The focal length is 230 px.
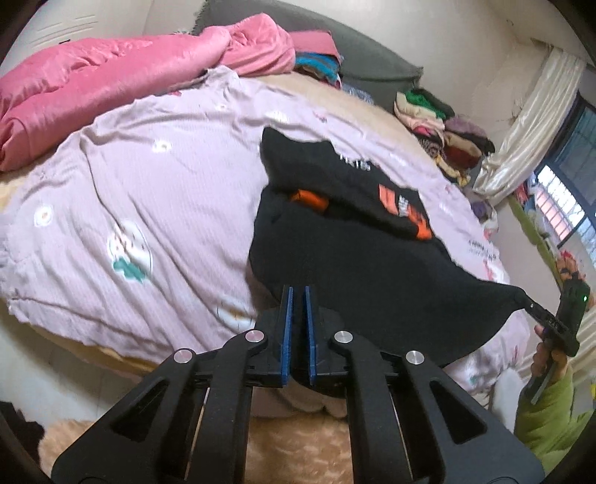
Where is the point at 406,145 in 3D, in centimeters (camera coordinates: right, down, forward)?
(59.2, -49.9, 107.7)

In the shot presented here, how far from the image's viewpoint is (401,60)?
157.2cm

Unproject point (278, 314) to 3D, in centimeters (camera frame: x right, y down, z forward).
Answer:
(-0.8, 3.2, 9.0)

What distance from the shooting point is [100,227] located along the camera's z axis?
0.556 feet

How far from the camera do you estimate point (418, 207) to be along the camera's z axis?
471 mm

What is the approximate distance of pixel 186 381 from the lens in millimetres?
52

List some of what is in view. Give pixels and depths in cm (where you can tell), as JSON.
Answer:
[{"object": "grey headboard", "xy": [372, 56], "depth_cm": 154.5}, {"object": "lilac bedsheet", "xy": [149, 186], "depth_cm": 23.4}, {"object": "pink quilt", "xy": [93, 85]}, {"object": "small black garment", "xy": [357, 260]}]

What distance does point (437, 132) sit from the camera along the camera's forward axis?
1501 millimetres

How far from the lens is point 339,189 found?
350mm

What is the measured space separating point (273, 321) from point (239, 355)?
2.4cm

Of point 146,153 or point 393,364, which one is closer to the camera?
point 393,364

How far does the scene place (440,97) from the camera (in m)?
1.799

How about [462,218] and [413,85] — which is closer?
[462,218]

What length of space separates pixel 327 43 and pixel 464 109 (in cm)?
178.5

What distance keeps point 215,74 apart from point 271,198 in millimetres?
570

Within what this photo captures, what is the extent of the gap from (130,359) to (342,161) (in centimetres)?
47.9

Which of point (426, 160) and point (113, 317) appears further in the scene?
point (426, 160)

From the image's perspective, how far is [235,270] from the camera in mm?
212
